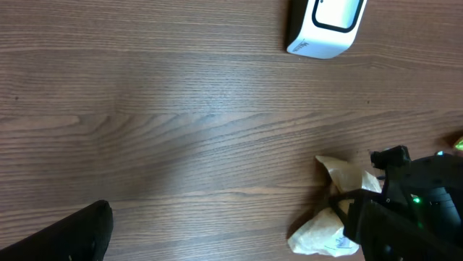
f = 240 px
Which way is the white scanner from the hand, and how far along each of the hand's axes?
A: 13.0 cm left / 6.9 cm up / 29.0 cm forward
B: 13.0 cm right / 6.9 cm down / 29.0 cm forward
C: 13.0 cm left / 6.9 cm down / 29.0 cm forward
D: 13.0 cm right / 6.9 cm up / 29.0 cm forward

D

